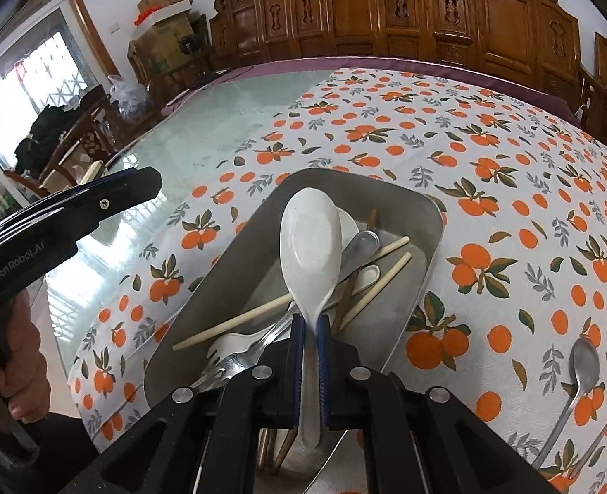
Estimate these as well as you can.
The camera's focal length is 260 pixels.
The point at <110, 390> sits 17.9 centimetres from the camera.
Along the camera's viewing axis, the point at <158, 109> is 130.5 centimetres out.
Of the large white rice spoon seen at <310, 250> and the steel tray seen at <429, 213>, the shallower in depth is the large white rice spoon.
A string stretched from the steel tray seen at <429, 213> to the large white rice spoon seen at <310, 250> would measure 9.2 centimetres.
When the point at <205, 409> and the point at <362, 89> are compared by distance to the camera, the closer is the point at <205, 409>.
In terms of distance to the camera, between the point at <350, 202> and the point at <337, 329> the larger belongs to the point at <350, 202>.
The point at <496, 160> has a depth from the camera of 22.5 centimetres.
